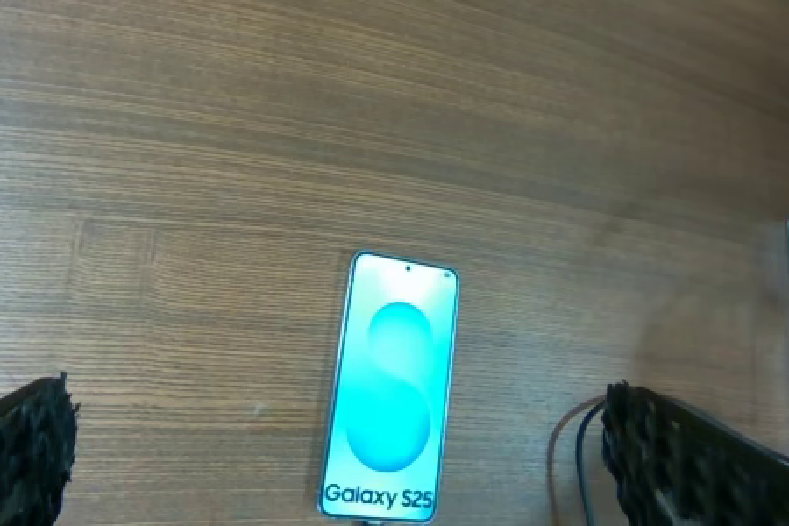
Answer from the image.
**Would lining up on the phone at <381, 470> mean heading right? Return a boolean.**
True

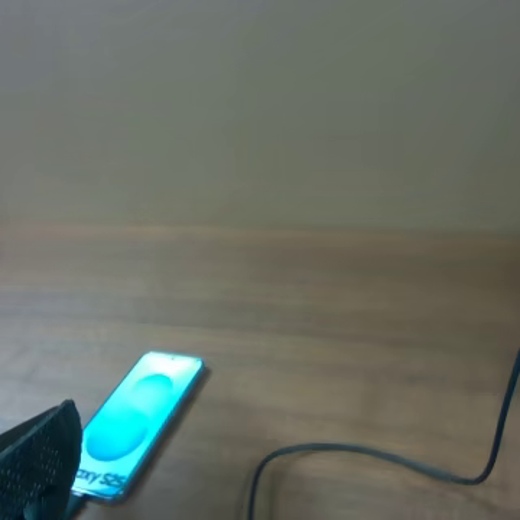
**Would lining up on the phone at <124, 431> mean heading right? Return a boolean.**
False

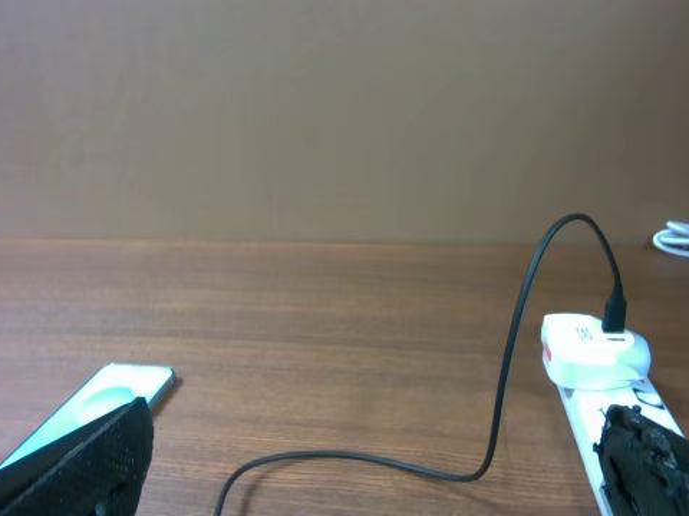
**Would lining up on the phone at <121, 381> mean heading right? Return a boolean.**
False

